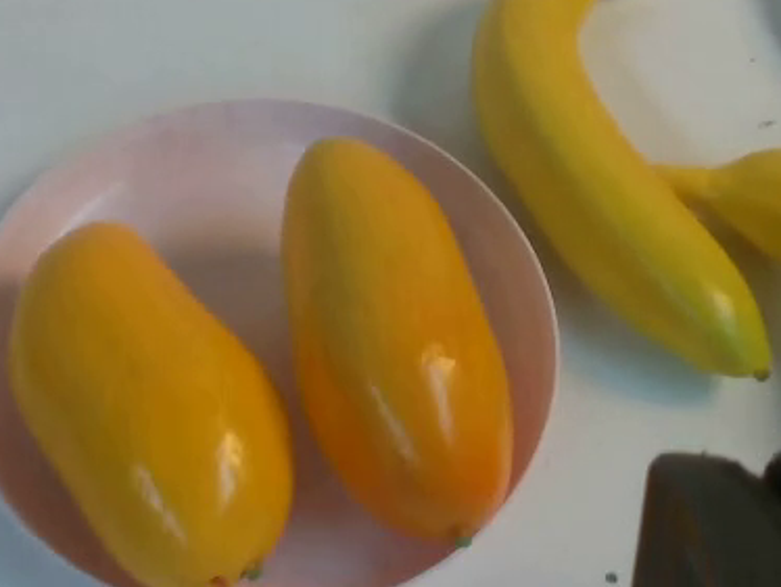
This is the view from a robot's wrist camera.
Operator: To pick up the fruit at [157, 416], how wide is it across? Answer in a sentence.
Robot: The fruit at [157, 416] is roughly 0.061 meters across.
